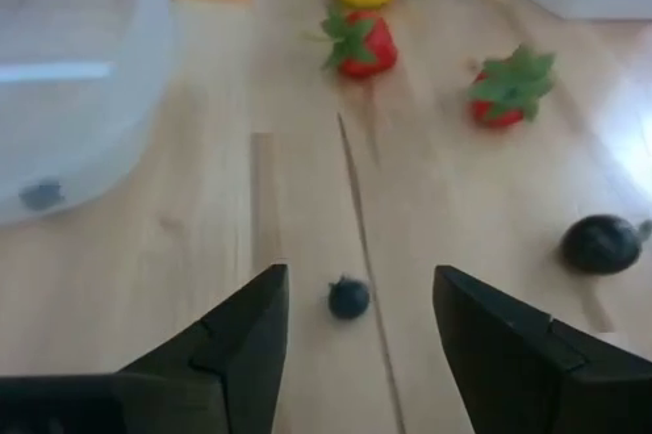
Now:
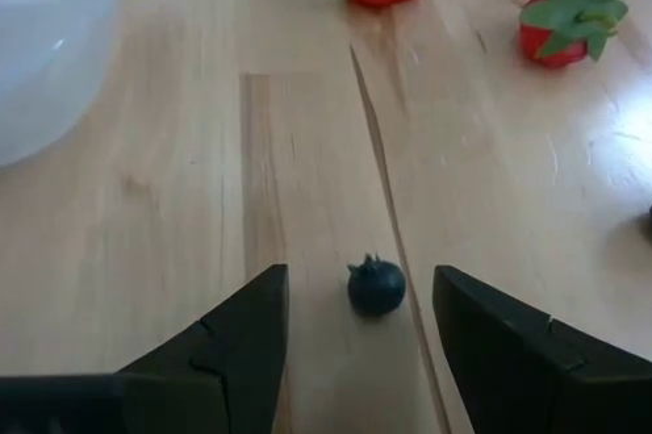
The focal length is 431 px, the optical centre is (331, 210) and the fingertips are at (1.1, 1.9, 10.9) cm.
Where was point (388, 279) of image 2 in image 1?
[356, 295]
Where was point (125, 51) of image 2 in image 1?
[160, 115]
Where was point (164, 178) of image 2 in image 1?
[192, 217]
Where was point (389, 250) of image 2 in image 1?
[360, 273]
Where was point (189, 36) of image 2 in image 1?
[211, 101]
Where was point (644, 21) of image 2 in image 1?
[577, 89]
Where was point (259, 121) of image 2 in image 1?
[265, 172]
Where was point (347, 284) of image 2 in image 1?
[328, 298]
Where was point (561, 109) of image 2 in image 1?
[503, 161]
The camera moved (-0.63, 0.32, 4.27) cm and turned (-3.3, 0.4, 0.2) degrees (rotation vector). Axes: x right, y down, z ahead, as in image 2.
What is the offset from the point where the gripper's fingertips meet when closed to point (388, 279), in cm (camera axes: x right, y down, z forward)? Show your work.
Match in image 1: (356, 295)
Lens distortion: small
Corrected for the turn = (356, 295) rotated by (3.3, -0.4, -0.2) degrees = (353, 269)
Parallax in x = 353 - 388 = -35 px
Pixels from centre = 353 - 331 = 22 px
Depth = (focal length * move right - pixels from centre * move ahead) / parallax = (431 * (-0.63) - 22 * 4.27) / (-35) = (-271.53 - 93.94) / (-35) = -365.47 / (-35) = 10.4 cm
Right of the camera = (x - centre x) * depth / focal length = (388 - 331) * 10.4 / 431 = 1.4 cm
Down from the camera = (y - centre y) * depth / focal length = (279 - 210) * 10.4 / 431 = 1.7 cm
Offset = (right, down, depth) - fingertips = (1.4, 1.7, 10.4) - (1.1, 1.9, 10.9) = (0.3, -0.2, -0.5) cm
Between the fingers? yes
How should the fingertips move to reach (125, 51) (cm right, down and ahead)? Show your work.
Match in image 1: (160, 115)
Lens distortion: small
Corrected for the turn = (160, 115) rotated by (3.3, -0.4, -0.2) degrees = (154, 89)
Parallax in y = 89 - 51 = 38 px
Pixels from centre = 89 - 210 = -121 px
Depth = (focal length * move down - pixels from centre * move ahead) / parallax = (431 * 0.32 - (-121) * 4.27) / 38 = (137.92 - (-516.67)) / 38 = 654.59 / 38 = 17.2 cm
Right of the camera = (x - centre x) * depth / focal length = (125 - 331) * 17.2 / 431 = -8.2 cm
Down from the camera = (y - centre y) * depth / focal length = (51 - 210) * 17.2 / 431 = -6.3 cm
Offset = (right, down, depth) - fingertips = (-8.2, -6.3, 17.2) - (1.1, 1.9, 10.9) = (-9.3, -8.2, 6.3) cm
Between the fingers? no
